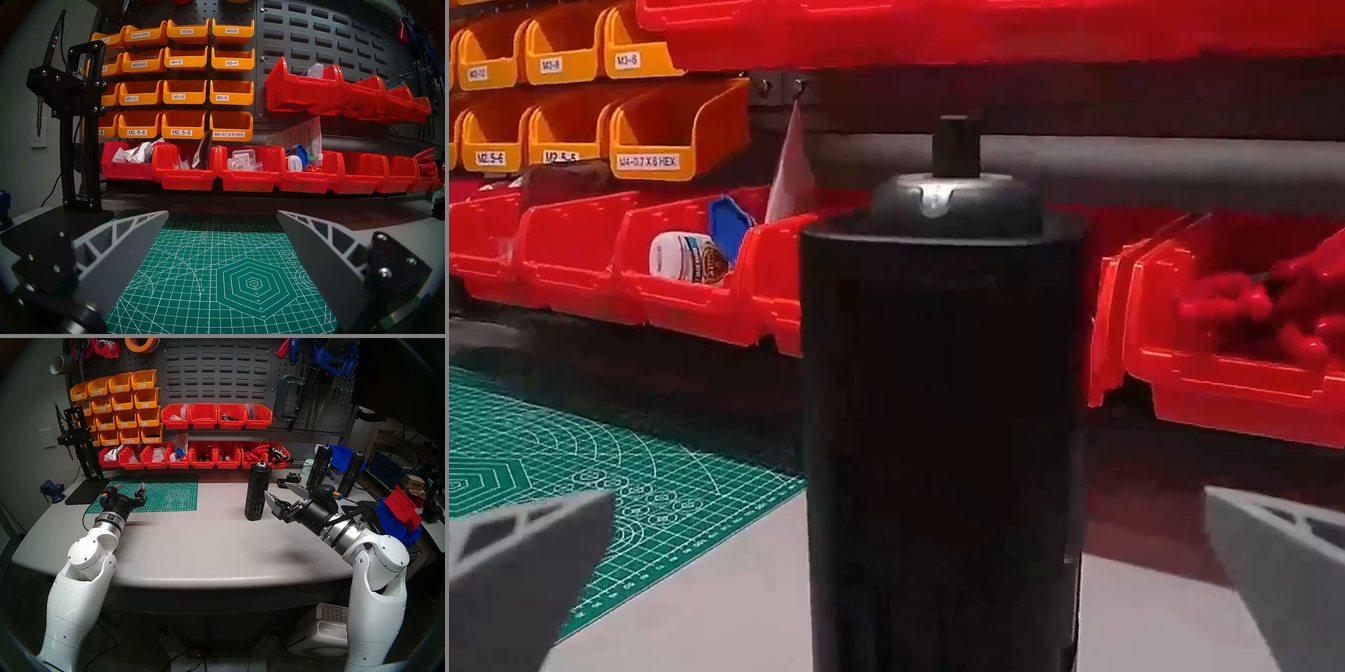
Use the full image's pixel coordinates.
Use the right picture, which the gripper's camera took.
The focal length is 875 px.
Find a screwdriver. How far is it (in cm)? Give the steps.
Pixel: (937, 618)
Opposite edges: (809, 591), (1080, 591)
Size in pixels = 1080 - 809 = 271 px
Physical size ≈ 5.6 cm
Depth = focal length · physical size / size in pixels = 875 · 5.6 / 271 = 18.1 cm
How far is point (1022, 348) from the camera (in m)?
0.16
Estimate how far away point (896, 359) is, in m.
0.16
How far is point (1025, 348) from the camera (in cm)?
16.0
